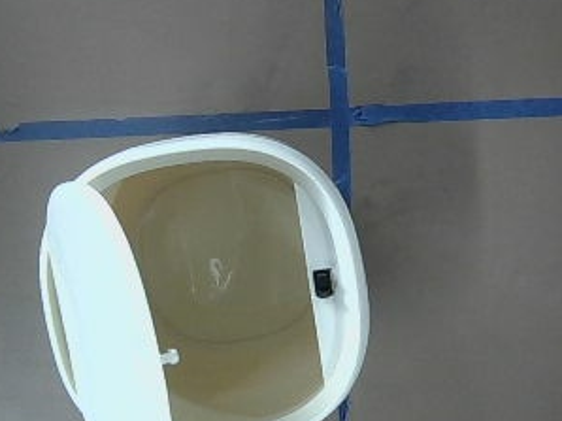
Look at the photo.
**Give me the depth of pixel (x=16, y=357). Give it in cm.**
About 49.9 cm.

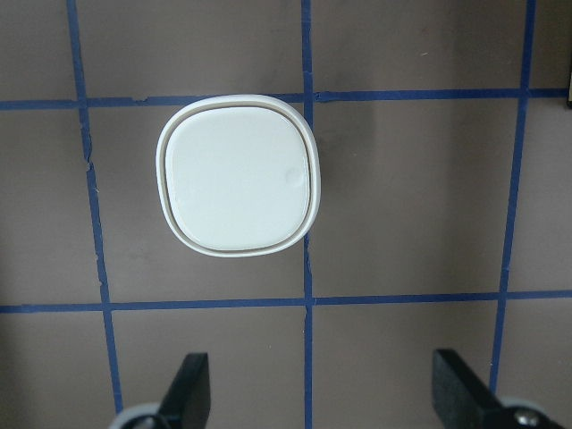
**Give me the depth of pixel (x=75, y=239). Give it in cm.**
About 47.9 cm.

